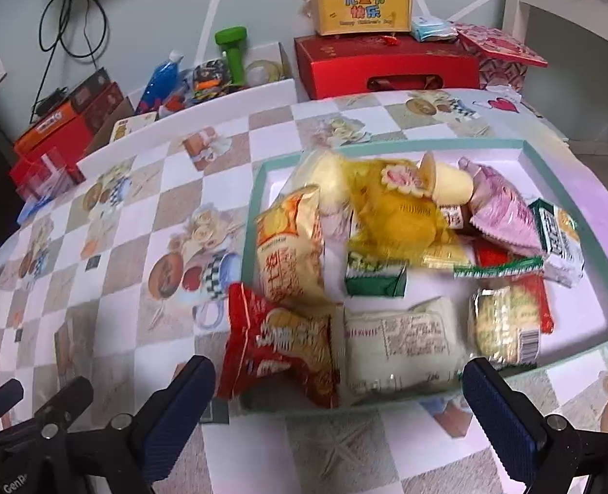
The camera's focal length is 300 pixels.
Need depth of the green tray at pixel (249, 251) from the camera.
23.1 centimeters
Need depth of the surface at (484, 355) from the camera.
14.8 centimeters
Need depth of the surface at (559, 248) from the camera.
16.1 centimeters
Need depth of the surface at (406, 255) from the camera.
16.7 centimeters
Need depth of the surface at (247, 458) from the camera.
15.8 centimeters
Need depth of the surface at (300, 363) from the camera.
14.9 centimeters
